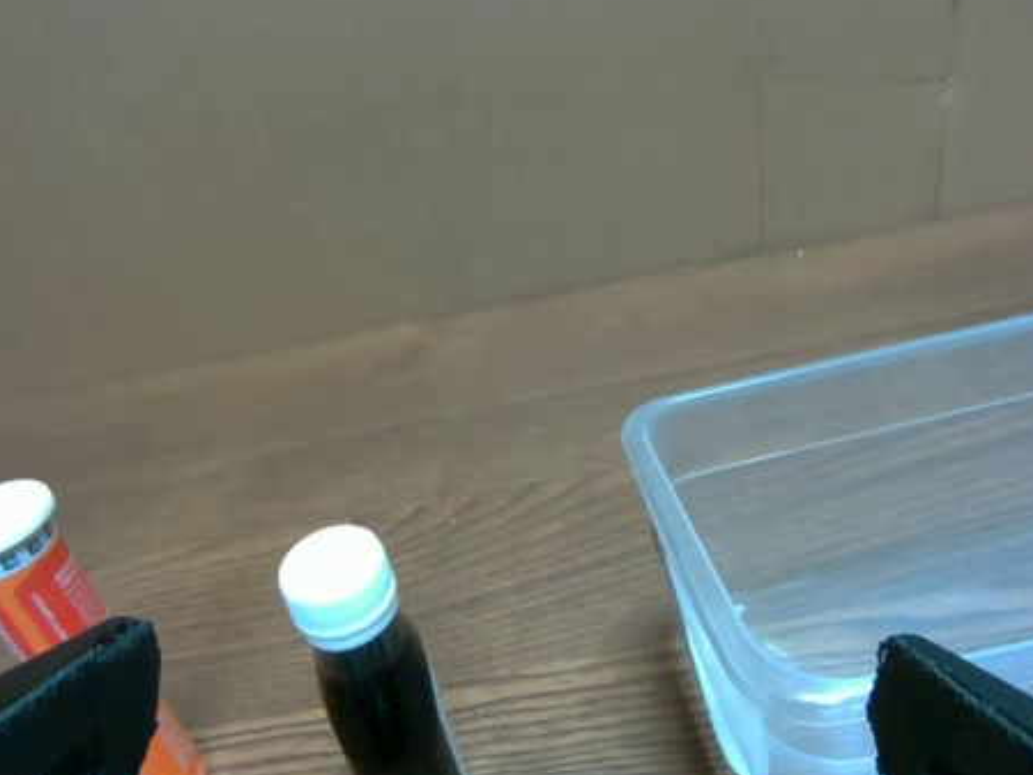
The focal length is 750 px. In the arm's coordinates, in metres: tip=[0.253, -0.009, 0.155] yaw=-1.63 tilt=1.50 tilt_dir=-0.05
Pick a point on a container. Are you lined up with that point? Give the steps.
Container: pixel (967, 488)
Where the gripper would land if lowered straight down: below the image
Offset right in the image ≈ 0.184 m
Offset up in the image ≈ 0.210 m
Image right, in the arm's axes = (cos(yaw), sin(yaw)) = (cos(-1.63), sin(-1.63)) = (-0.059, -0.998)
Image up, in the arm's axes = (-sin(yaw), cos(yaw)) = (0.998, -0.059)
Move = offset right × image right + offset up × image up = 0.184 × (-0.059, -0.998) + 0.210 × (0.998, -0.059) = (0.199, -0.196) m
Goal = tip + move = (0.253, -0.009) + (0.199, -0.196) = (0.452, -0.205) m
Length of the move = √(0.199² + (-0.196)²) = 0.279 m
Lined up (within 0.02 m)? 0.279 ≥ 0.02, so no
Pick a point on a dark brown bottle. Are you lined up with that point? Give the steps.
Dark brown bottle: pixel (339, 587)
Where the gripper would land if lowered straight down: below the image
Offset right in the image ≈ -0.055 m
Offset up in the image ≈ 0.079 m
Image right, in the arm's axes = (cos(yaw), sin(yaw)) = (cos(-1.63), sin(-1.63)) = (-0.059, -0.998)
Image up, in the arm's axes = (-sin(yaw), cos(yaw)) = (0.998, -0.059)
Move = offset right × image right + offset up × image up = -0.055 × (-0.059, -0.998) + 0.079 × (0.998, -0.059) = (0.082, 0.050) m
Goal = tip + move = (0.253, -0.009) + (0.082, 0.050) = (0.335, 0.041) m
Length of the move = √(0.082² + 0.050²) = 0.096 m
Lined up (within 0.02 m)? 0.096 ≥ 0.02, so no
